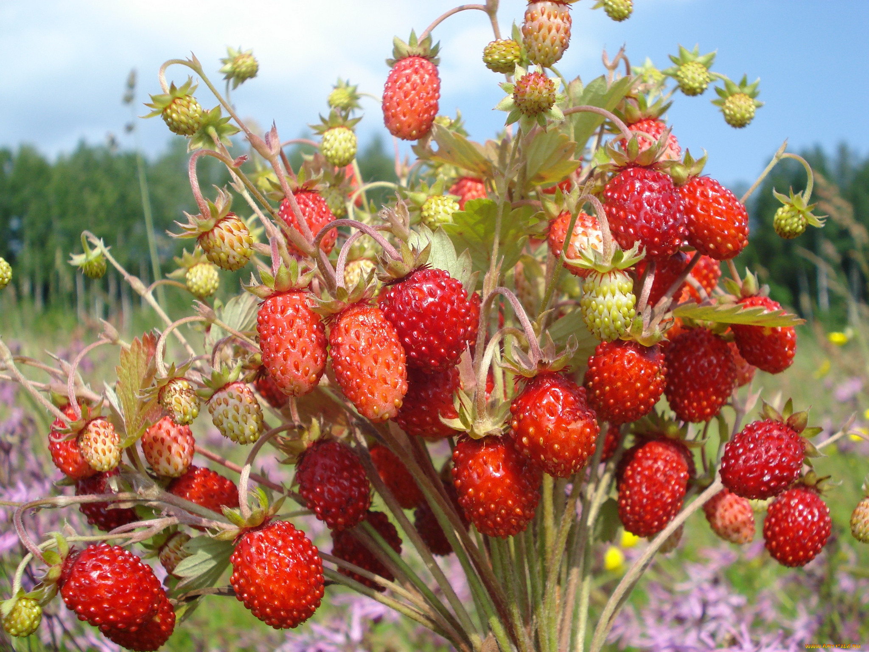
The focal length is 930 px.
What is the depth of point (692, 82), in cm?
18.4
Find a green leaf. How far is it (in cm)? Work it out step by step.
Pixel: (737, 314)
Endpoints: (674, 310), (805, 321)
Size in the image = √((805 - 674)² + (321 - 310)²) = 131 px
Real size ≈ 2.2 cm
Depth = focal length · real size / size in the image = 930 · 2.2 / 131 = 15.6 cm
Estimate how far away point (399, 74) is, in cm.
17.6
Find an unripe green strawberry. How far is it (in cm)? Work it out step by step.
Pixel: (608, 303)
Endpoints: (607, 272), (608, 341)
Size in the image = √((608 - 607)² + (341 - 272)²) = 69 px
Real size ≈ 1.1 cm
Depth = focal length · real size / size in the image = 930 · 1.1 / 69 = 14.8 cm
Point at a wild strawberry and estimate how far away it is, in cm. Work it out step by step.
Pixel: (368, 361)
Endpoints: (353, 304), (386, 420)
Size in the image = √((386 - 353)² + (420 - 304)²) = 121 px
Real size ≈ 1.8 cm
Depth = focal length · real size / size in the image = 930 · 1.8 / 121 = 13.8 cm
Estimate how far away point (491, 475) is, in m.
0.15
